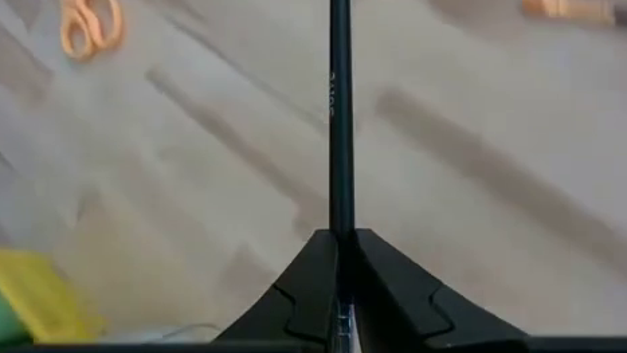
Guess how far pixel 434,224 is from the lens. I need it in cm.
23 cm
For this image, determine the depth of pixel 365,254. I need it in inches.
4 in
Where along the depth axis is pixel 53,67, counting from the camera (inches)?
14 in
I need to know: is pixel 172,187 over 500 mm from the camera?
nope
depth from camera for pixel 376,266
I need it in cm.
8 cm
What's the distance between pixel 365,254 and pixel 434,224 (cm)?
15 cm
